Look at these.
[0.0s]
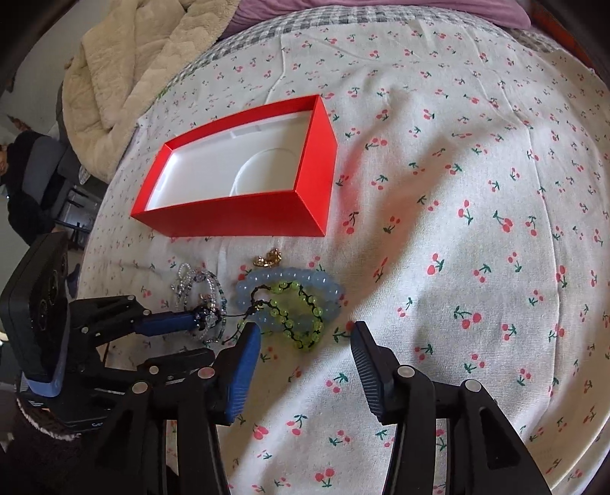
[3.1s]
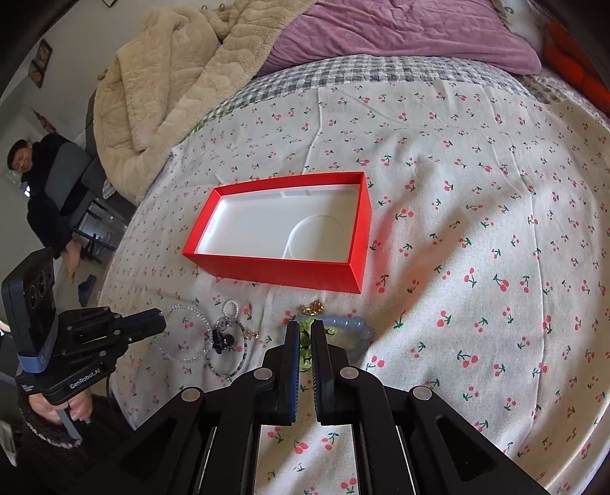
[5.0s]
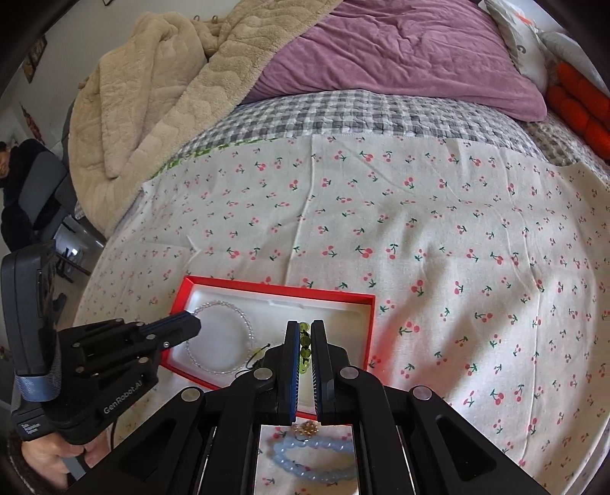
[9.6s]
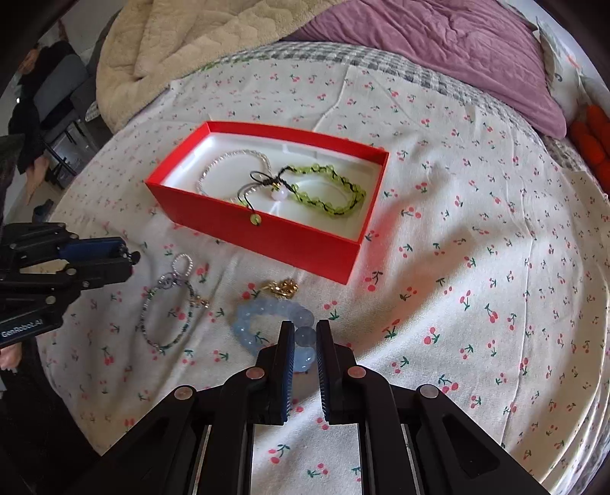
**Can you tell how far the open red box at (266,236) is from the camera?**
Approx. 6.0in.

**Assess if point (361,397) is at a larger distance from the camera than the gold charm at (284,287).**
No.

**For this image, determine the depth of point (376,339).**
Approx. 5.5in.

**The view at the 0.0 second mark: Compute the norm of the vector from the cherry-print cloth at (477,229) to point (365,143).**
Approx. 4.4in.

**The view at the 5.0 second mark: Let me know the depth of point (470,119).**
Approx. 10.8in.

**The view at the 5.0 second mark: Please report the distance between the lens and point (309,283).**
Approx. 9.2in.

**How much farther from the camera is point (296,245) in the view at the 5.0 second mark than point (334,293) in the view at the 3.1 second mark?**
1.9in.

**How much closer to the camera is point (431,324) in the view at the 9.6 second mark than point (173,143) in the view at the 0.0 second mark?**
1.7in.

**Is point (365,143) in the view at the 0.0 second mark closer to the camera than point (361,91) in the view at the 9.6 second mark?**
Yes.

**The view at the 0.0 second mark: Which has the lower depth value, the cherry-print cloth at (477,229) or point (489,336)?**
Point (489,336).

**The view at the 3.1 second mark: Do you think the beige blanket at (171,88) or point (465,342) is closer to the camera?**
Point (465,342).

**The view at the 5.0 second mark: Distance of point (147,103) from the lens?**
Approx. 17.6in.

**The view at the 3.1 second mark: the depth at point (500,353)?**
Approx. 5.2in.

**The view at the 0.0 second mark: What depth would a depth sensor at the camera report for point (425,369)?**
Approx. 4.6in.

